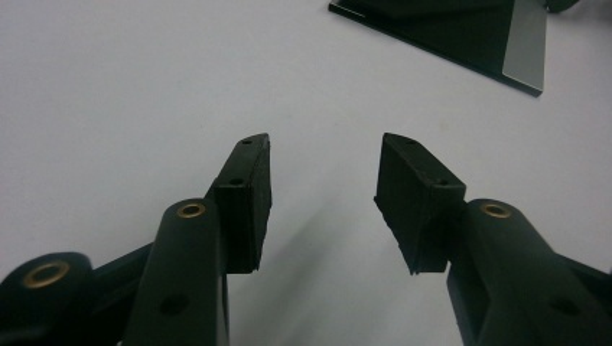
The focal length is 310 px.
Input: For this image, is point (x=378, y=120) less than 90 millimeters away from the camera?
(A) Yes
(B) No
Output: (B) No
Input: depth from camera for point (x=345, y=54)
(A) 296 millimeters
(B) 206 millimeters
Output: (B) 206 millimeters
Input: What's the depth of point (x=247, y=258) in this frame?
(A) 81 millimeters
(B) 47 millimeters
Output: (A) 81 millimeters
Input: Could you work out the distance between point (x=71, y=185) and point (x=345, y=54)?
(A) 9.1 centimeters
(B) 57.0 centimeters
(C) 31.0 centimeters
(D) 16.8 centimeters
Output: (D) 16.8 centimeters
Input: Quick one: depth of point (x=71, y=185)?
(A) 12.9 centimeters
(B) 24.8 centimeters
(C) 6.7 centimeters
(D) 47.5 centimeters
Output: (A) 12.9 centimeters
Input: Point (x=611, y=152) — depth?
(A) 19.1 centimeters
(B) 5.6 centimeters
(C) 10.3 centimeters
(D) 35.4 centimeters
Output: (A) 19.1 centimeters
